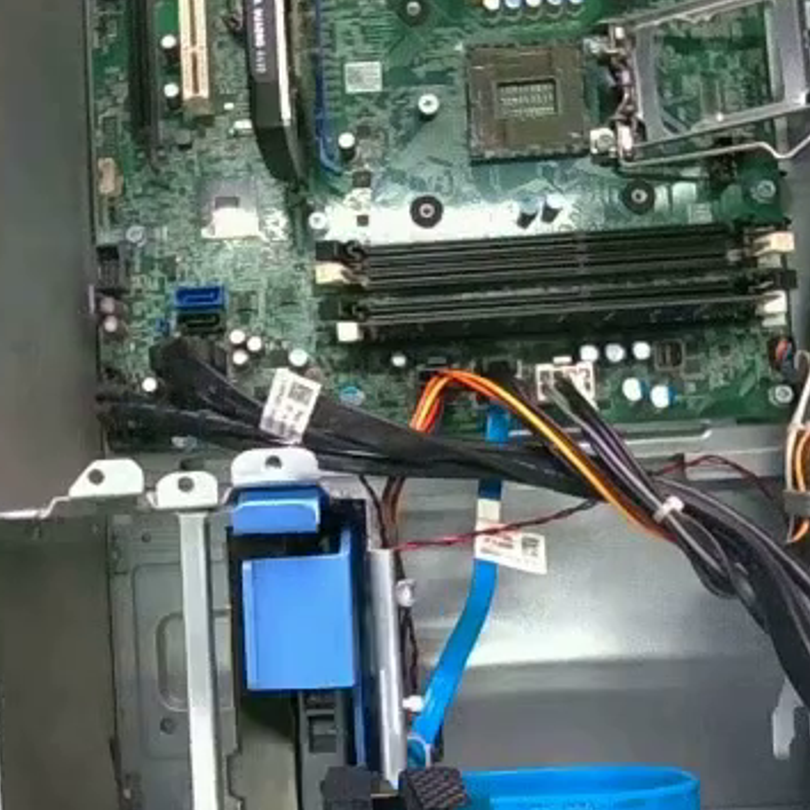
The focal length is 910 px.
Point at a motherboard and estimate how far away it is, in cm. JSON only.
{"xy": [376, 117], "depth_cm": 33.0}
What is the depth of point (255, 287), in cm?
32.9
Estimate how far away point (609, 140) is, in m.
0.322
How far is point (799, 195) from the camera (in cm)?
32.8
